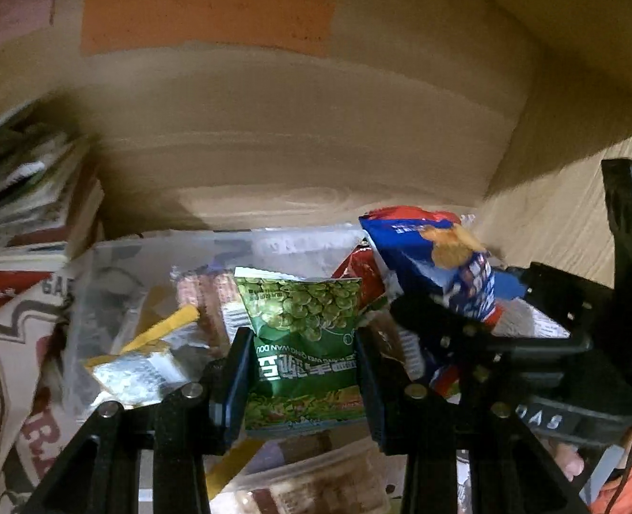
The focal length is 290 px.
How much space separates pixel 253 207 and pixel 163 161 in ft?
0.342

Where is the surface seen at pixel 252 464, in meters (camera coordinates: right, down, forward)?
(-0.027, 0.090, 0.102)

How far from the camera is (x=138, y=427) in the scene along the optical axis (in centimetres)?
6.2

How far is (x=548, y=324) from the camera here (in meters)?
0.304

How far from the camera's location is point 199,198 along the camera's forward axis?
263 millimetres

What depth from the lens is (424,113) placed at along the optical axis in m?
0.278

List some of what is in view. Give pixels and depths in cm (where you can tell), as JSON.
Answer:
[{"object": "cardboard wall", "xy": [306, 135], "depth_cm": 25.8}, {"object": "green pea-snack packet", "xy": [306, 339], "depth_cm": 10.6}, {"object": "blue chip bag", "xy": [444, 258], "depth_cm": 13.8}, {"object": "clear bag", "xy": [125, 287]}]

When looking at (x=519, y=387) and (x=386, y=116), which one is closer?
(x=519, y=387)

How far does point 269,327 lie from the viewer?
0.106m

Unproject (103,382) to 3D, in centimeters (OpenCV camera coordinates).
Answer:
(-8.7, 5.1, 8.9)

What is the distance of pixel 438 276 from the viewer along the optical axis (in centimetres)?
13.3

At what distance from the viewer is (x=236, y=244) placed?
0.292m

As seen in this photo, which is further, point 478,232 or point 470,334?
point 478,232

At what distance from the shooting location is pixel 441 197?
38.1 cm

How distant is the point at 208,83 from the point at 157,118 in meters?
0.051

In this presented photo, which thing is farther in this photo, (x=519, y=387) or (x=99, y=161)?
(x=99, y=161)

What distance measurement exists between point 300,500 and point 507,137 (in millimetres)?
474

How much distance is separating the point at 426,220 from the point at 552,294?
3.55 inches
